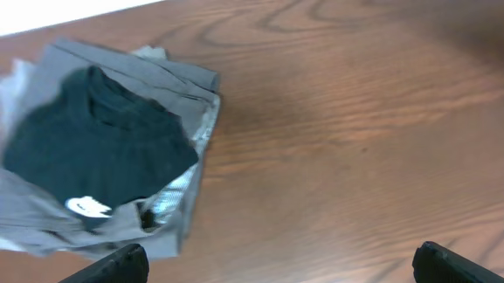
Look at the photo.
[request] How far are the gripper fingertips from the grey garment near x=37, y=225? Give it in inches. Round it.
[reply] 14 inches
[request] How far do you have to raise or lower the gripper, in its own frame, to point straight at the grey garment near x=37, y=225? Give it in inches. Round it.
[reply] 6 inches down
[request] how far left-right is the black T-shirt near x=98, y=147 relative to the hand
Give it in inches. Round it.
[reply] 8 inches left
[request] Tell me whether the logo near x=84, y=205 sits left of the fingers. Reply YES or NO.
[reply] YES
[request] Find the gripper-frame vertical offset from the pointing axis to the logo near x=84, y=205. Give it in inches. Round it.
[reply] 4 inches down
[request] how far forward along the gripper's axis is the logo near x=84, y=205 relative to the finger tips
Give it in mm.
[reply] 179 millimeters
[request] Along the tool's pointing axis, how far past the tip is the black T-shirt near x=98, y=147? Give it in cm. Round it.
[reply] 23 centimeters
